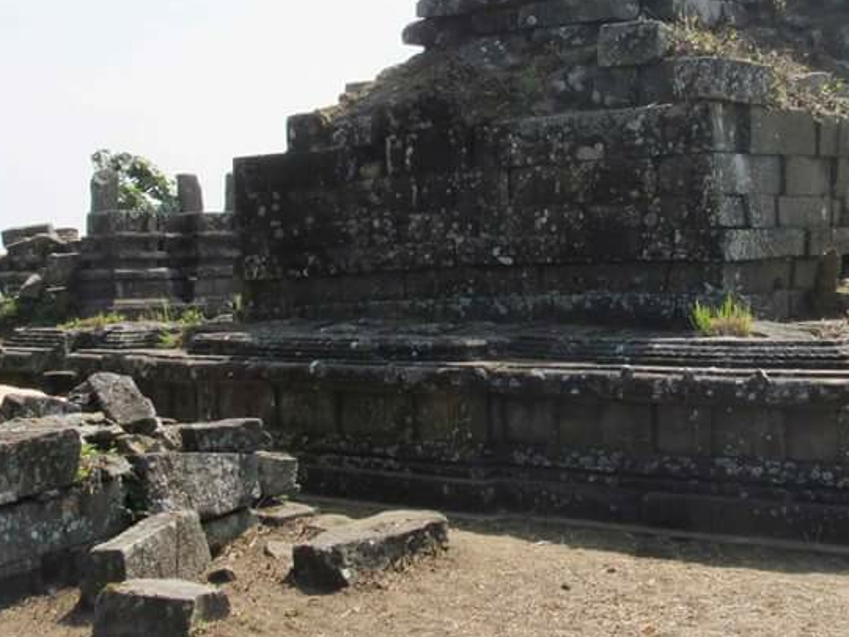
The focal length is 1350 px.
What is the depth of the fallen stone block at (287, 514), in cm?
779.7
